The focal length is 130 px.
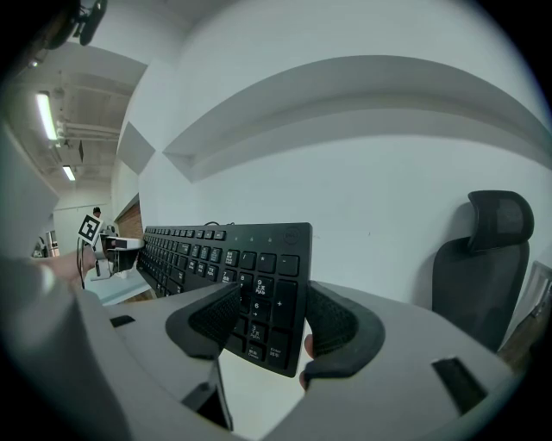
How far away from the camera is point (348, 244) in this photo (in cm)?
36.1

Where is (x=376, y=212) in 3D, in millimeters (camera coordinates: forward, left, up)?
(321, -291, 13)

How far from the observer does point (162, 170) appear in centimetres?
47.5

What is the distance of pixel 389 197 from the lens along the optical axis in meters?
0.301

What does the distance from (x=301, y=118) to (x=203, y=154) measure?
1.565 feet

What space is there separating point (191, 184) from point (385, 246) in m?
0.870

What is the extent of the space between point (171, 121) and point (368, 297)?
80.4 cm

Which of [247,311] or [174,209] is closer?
[247,311]

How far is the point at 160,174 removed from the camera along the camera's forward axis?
468 millimetres

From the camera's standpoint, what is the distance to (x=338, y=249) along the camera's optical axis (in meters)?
0.375

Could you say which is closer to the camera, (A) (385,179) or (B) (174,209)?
(A) (385,179)

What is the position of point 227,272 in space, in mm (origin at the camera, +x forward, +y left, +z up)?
(110, 44, -51)

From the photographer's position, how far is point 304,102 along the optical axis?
345 mm

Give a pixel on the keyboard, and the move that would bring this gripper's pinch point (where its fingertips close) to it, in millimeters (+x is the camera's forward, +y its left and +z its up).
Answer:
(251,276), offset (-3, 13, 2)

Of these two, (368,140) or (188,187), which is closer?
(368,140)

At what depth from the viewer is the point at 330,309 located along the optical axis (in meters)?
0.067

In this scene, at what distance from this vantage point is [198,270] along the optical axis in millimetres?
121

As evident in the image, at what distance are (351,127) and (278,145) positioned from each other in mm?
244
